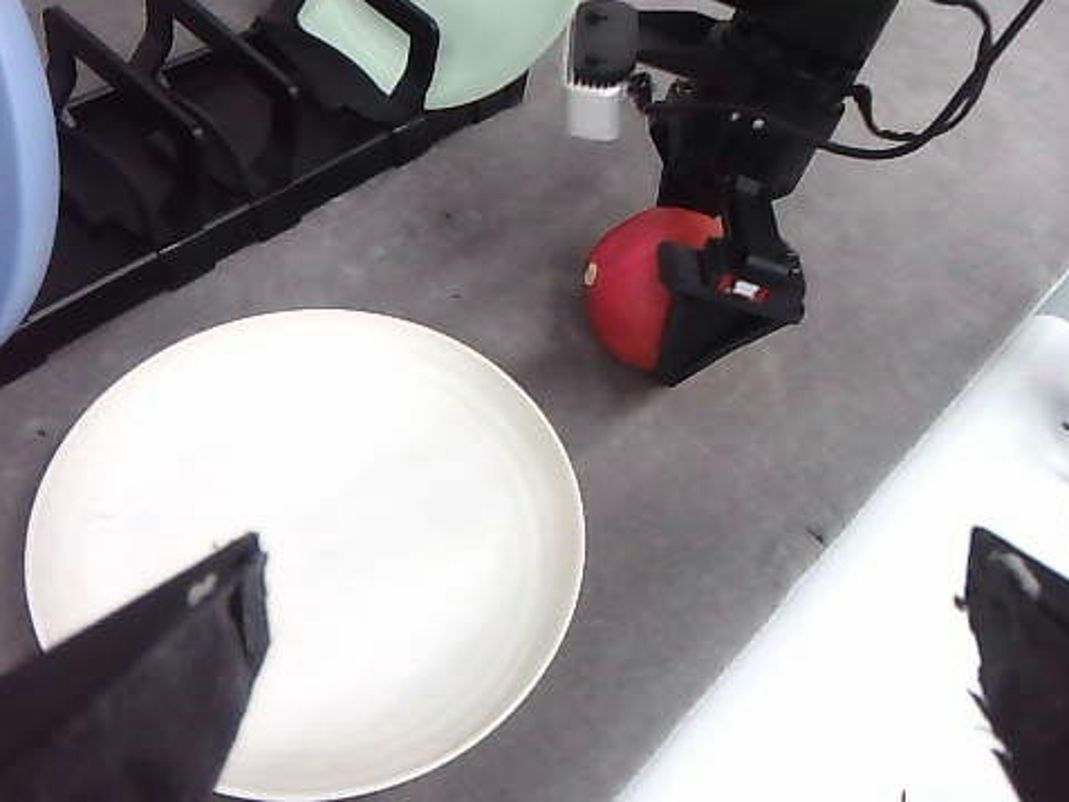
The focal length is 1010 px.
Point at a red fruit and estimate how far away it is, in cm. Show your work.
Position in the image: (626, 296)
Opposite edges: (605, 347), (673, 208)
Apparent size = √((673 − 605)² + (347 − 208)²) = 155 px
Real size ≈ 7.4 cm
Distance = focal length × real size / apparent size = 1010 × 7.4 / 155 = 48.2 cm
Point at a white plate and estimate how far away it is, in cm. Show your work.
Position in the image: (402, 480)
Opposite edges: (121, 381), (512, 707)
Apparent size = √((512 − 121)² + (707 − 381)²) = 509 px
Real size ≈ 20.1 cm
Distance = focal length × real size / apparent size = 1010 × 20.1 / 509 = 39.9 cm
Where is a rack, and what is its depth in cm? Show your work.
Position in the image: (202, 151)
Opposite edges: (57, 7), (203, 272)
Apparent size = √((203 − 57)² + (272 − 7)²) = 303 px
Real size ≈ 13.2 cm
Distance = focal length × real size / apparent size = 1010 × 13.2 / 303 = 44.0 cm
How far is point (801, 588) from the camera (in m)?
0.45
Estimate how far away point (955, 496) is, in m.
0.51
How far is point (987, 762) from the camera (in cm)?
42.3
